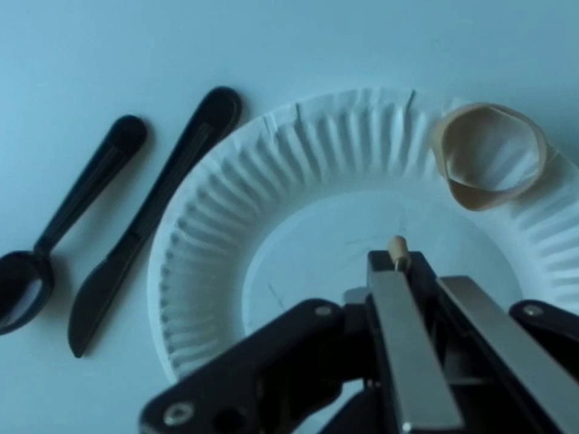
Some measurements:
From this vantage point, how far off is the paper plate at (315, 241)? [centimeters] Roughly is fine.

Looks like 22 cm.

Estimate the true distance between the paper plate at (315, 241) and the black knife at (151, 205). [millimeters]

~86 mm

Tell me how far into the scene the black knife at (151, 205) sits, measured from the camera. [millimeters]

Depth: 231 mm.

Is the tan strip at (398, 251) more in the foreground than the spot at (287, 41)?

Yes.

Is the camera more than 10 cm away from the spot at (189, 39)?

Yes.

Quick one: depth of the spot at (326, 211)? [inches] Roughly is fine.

The camera is 8 in from the spot at (326, 211).

